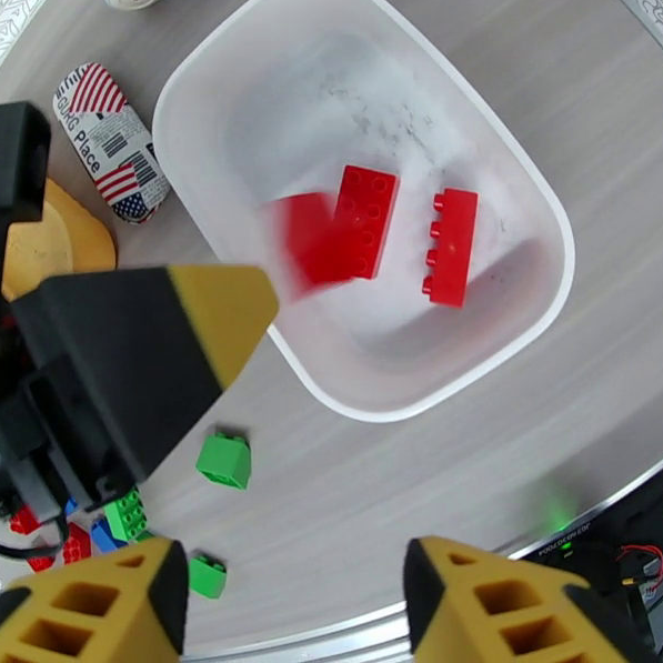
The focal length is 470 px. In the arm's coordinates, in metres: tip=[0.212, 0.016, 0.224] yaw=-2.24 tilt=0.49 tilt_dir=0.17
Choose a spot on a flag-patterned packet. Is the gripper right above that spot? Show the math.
Flag-patterned packet: pixel (107, 139)
Where the gripper would land: (430, 366)
Error right in the picture ≈ -0.231 m
Error up in the picture ≈ 0.159 m
Picture right, in the arm's axes = (cos(yaw), sin(yaw)) = (cos(-2.24), sin(-2.24)) = (-0.620, -0.784)
Picture up, in the arm's axes = (-sin(yaw), cos(yaw)) = (0.784, -0.620)
Move = error right × picture right + error up × picture up = -0.231 × (-0.620, -0.784) + 0.159 × (0.784, -0.620) = (0.268, 0.083) m
Goal = tip + move = (0.212, 0.016) + (0.268, 0.083) = (0.480, 0.099) m
Length of the move = √(0.268² + 0.083²) = 0.281 m
Lined up (within 0.02 m)? 0.281 ≥ 0.02, so no
